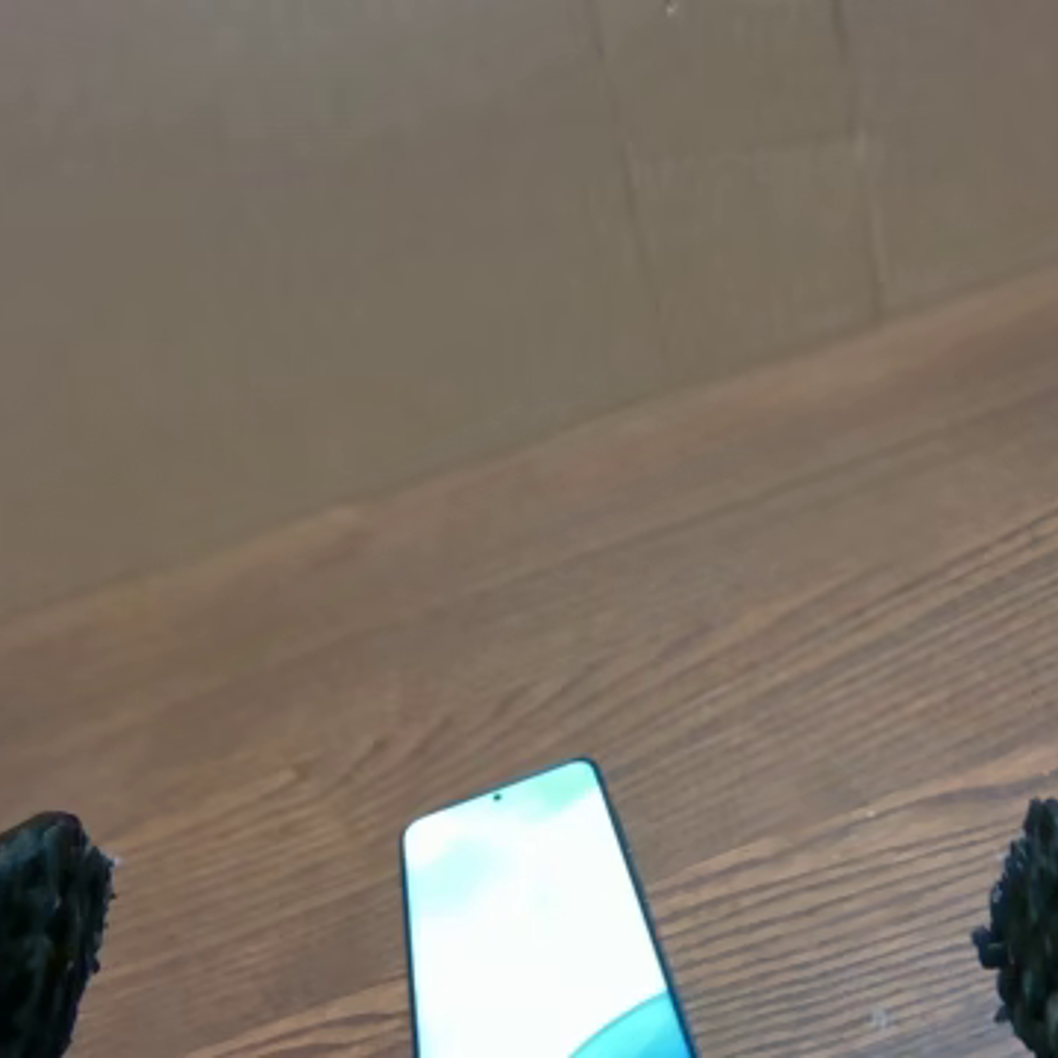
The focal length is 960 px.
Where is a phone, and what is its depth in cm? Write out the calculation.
Position in the image: (539, 959)
Edge pixels: (413, 984), (641, 905)
Span in the image = sqrt((641 - 413)**2 + (984 - 905)**2) = 241 px
Real span ~ 7.3 cm
Distance from the camera = focal length * real span / span in the image = 960 * 7.3 / 241 = 29.1 cm
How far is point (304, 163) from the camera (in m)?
0.543
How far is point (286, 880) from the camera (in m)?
0.350
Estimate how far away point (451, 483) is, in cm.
61.1
